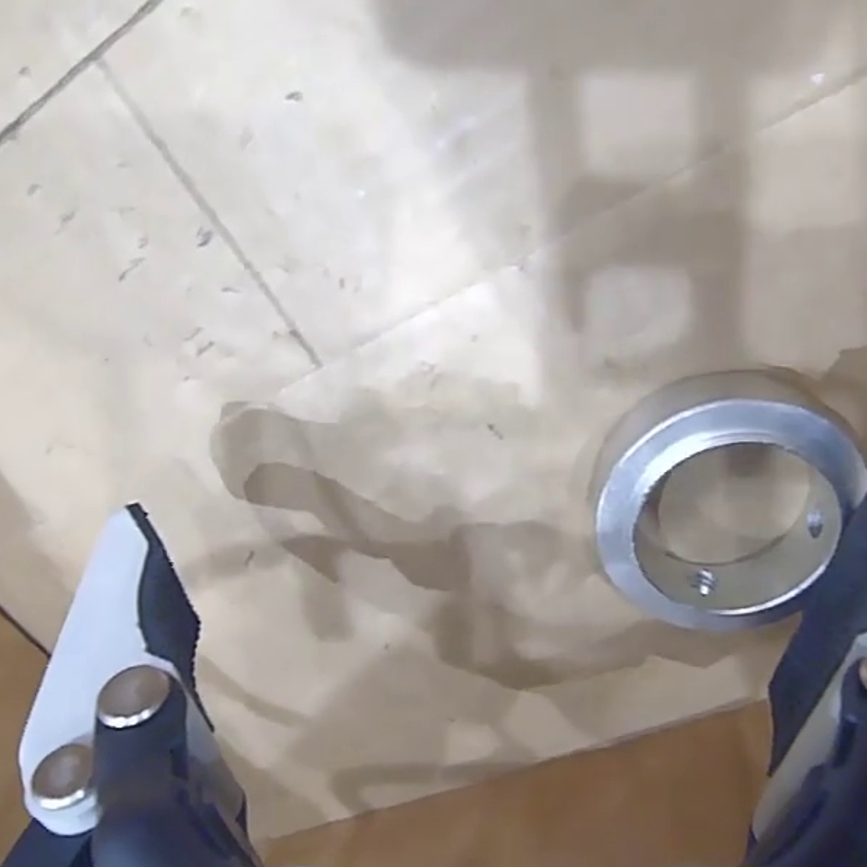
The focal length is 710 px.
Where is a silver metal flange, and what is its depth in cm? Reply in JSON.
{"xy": [697, 416], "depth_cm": 12.3}
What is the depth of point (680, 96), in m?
0.11
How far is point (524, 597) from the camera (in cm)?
15.6
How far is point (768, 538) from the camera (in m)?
0.14
